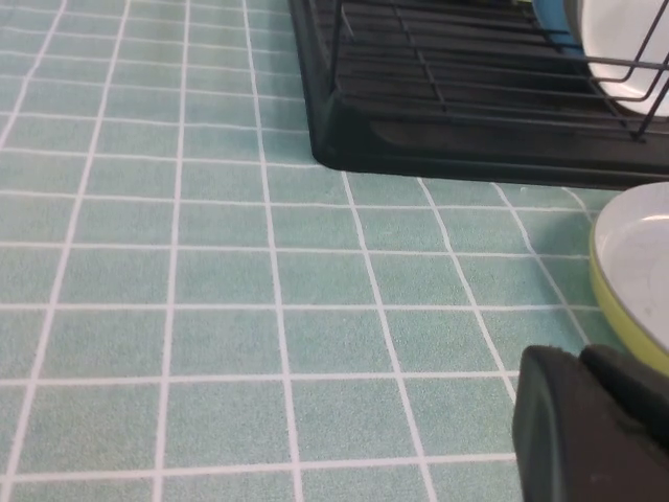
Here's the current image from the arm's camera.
Give the 3D distance separating the plate at (x=640, y=251) and point (x=547, y=316). Tell me briefly. -> That's roughly 8.1 centimetres.
distance camera the plate at (x=640, y=251)
Tell me briefly. -> Approximately 35.4 centimetres.
Where along the depth axis is point (x=137, y=245), counting from the camera? Tell me briefly. -> Approximately 33.1 centimetres.
So how far is point (x=625, y=279) from point (x=17, y=373)? Tell me briefly. -> Roughly 29.7 centimetres in a straight line.
